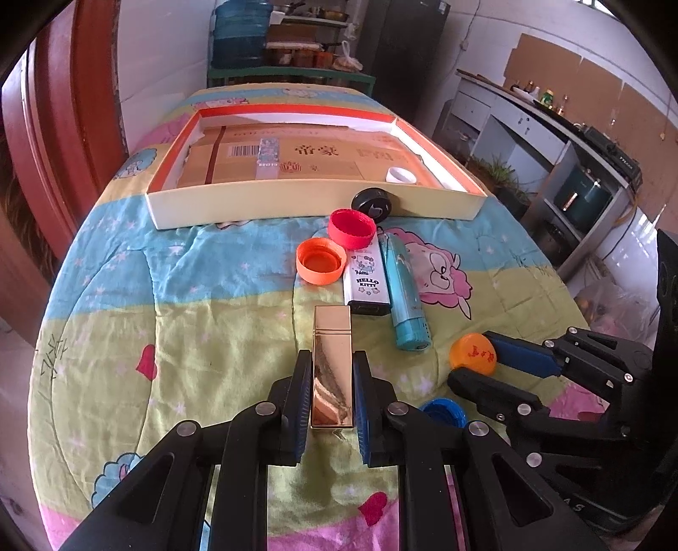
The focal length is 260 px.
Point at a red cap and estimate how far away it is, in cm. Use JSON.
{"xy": [351, 228], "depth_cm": 16.8}
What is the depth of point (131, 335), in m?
0.112
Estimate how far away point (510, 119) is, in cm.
88.6
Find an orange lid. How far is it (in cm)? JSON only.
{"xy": [321, 259], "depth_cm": 16.3}
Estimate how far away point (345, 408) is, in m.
0.103
